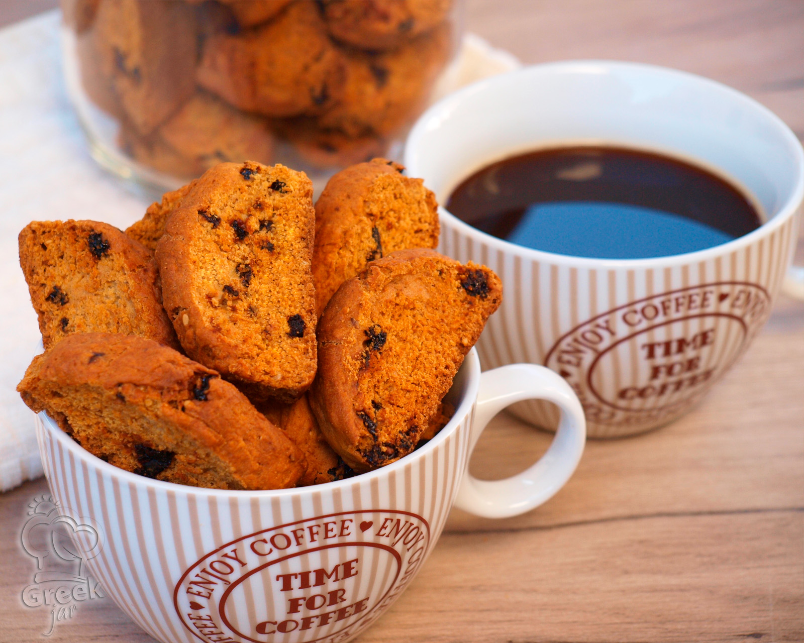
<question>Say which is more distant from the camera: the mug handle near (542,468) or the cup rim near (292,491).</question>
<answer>The mug handle lies farther out.</answer>
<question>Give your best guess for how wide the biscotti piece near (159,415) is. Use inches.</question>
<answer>Something like 1.1 in.</answer>
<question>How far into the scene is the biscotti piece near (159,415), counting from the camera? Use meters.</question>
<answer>It's 0.281 m away.</answer>
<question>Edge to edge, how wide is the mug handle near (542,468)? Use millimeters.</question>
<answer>Something like 30 mm.</answer>
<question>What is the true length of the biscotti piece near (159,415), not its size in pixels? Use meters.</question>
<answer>Around 0.065 m, longest side.</answer>
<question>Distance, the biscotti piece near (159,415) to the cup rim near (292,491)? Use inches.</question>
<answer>I get 1.3 in.</answer>
